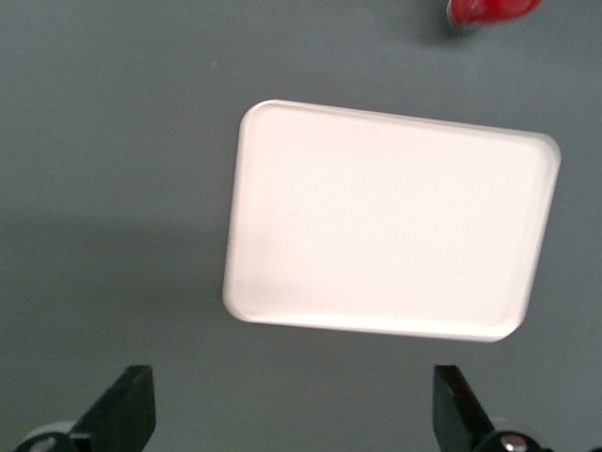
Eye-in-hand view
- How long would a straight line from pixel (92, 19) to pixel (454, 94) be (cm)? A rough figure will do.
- 40 centimeters
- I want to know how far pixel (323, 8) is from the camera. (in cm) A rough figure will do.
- 50 centimeters
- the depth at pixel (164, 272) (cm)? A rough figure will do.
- 56 centimeters
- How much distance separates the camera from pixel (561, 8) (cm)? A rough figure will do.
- 52 centimeters
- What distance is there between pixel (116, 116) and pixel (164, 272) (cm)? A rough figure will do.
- 18 centimeters
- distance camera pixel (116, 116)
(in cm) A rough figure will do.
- 52 centimeters
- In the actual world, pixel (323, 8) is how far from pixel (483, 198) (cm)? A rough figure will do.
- 29 centimeters
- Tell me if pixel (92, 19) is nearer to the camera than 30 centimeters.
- no
